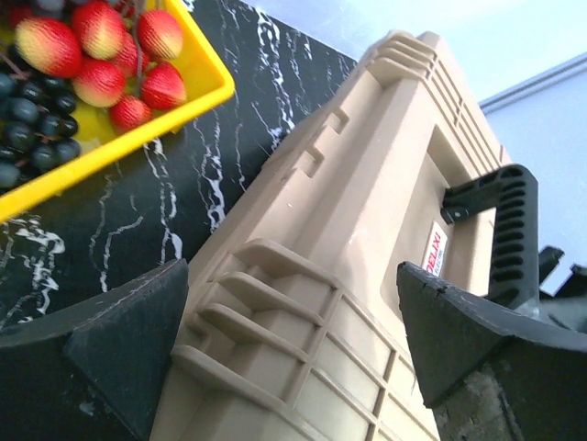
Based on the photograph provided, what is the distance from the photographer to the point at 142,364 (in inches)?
4.25

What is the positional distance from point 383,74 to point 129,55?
21.2 centimetres

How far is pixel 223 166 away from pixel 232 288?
27.1 centimetres

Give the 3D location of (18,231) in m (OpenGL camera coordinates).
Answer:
(-0.205, -0.005, -0.262)

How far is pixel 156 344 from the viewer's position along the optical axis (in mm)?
119

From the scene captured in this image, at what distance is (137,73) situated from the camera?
30.8 cm

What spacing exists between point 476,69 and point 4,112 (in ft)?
2.670

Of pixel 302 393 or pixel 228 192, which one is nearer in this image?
pixel 302 393

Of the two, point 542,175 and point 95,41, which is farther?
point 542,175

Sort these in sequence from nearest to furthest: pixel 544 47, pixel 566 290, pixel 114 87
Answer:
pixel 114 87 → pixel 566 290 → pixel 544 47

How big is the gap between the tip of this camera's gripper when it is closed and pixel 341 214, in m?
0.047

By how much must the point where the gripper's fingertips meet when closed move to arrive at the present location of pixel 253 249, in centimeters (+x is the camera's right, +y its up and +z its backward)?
(-1.6, 0.8, -1.1)

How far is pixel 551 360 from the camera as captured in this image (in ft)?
0.191

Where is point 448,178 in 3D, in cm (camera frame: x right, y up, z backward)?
(13.0, 3.8, -30.1)

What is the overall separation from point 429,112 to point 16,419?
10.93 inches

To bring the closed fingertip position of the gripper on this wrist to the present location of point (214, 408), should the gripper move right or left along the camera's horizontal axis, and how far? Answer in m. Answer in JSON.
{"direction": "left", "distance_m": 0.026}

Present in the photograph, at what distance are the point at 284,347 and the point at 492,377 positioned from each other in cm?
7.7

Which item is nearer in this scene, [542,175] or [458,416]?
[458,416]

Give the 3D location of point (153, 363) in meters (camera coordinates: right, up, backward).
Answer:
(-0.046, -0.046, -0.116)

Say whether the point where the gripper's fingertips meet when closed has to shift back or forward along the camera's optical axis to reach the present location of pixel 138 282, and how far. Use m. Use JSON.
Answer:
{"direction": "back", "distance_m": 0.032}

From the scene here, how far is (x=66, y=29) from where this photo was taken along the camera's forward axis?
25.2cm

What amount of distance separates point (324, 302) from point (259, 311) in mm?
28

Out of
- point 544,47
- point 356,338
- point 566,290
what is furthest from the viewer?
point 544,47

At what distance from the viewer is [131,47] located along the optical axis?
29.9cm

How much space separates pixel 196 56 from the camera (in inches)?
13.69

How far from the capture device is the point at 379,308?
0.172 meters

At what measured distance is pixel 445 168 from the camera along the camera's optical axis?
0.297m
